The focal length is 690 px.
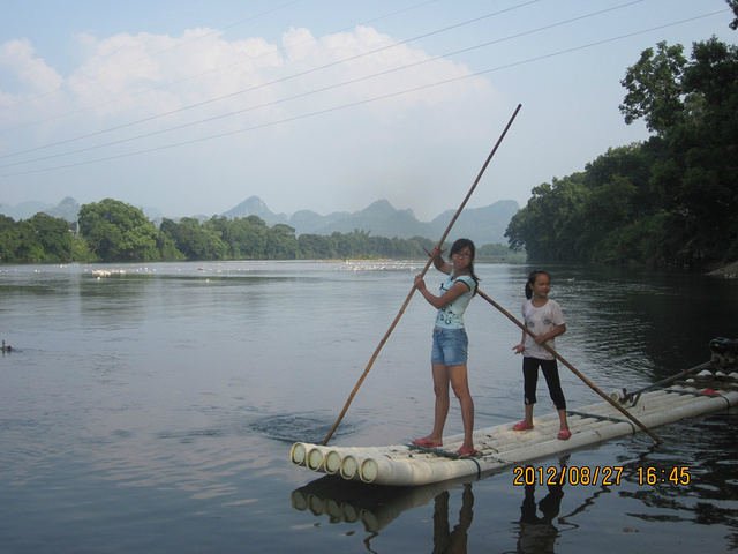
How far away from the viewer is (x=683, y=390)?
986cm

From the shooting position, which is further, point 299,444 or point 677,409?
point 677,409

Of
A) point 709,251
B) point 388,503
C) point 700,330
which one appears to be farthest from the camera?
point 709,251

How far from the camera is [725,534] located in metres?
5.20

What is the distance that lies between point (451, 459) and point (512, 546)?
1.49 meters

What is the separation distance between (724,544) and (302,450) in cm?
347

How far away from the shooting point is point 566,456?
7180mm

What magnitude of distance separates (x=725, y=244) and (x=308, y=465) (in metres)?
47.8

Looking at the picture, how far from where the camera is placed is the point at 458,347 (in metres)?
6.70

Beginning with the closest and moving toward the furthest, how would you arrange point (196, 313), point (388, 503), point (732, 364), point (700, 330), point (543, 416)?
1. point (388, 503)
2. point (543, 416)
3. point (732, 364)
4. point (700, 330)
5. point (196, 313)

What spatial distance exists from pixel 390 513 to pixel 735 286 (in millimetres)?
34043

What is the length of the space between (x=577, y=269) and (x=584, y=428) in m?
63.9

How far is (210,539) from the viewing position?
17.5 ft

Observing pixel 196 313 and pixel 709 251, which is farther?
pixel 709 251

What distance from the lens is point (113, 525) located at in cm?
561

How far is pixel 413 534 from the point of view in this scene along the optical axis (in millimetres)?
5379

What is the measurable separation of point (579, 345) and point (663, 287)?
73.1ft

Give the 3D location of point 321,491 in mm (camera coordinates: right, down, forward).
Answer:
(-446, 1993, 6395)

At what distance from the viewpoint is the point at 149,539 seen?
5.34 m

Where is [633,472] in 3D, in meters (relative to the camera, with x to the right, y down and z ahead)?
(2.57, 1.90, 6.68)

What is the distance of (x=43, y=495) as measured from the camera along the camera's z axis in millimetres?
6320

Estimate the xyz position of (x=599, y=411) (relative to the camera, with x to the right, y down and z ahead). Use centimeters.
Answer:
(288, 168, 860)

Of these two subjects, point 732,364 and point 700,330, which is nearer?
point 732,364
